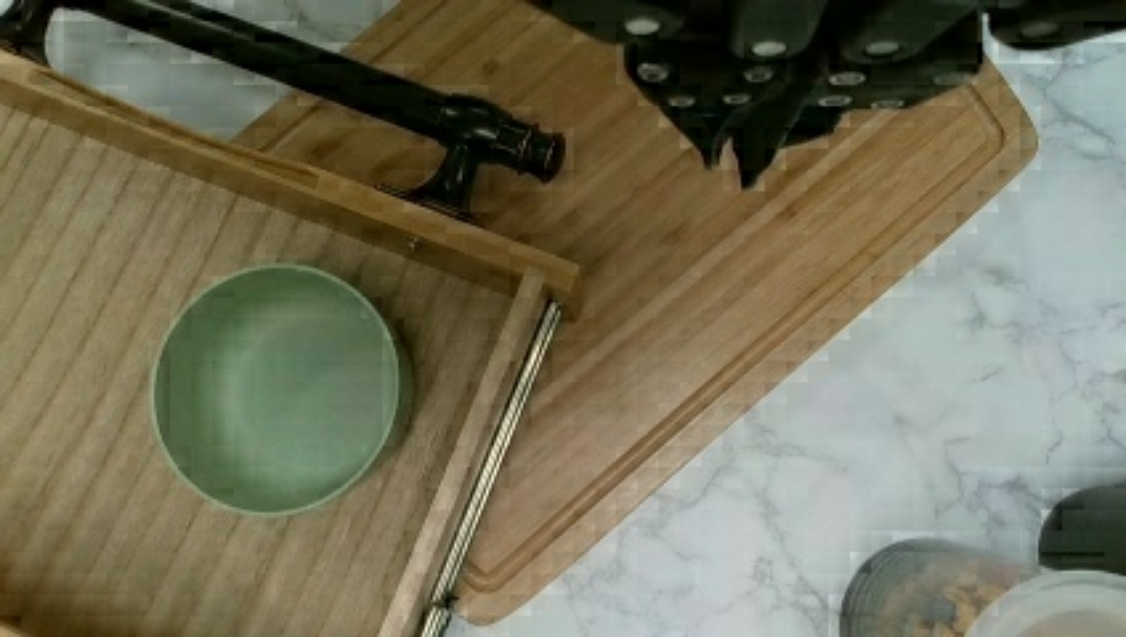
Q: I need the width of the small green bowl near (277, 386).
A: 4.8 inches
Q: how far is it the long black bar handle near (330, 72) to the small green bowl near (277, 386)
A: 6.4 inches
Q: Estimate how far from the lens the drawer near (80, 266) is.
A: 17.4 inches
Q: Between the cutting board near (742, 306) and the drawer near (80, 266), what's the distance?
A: 14.0 inches
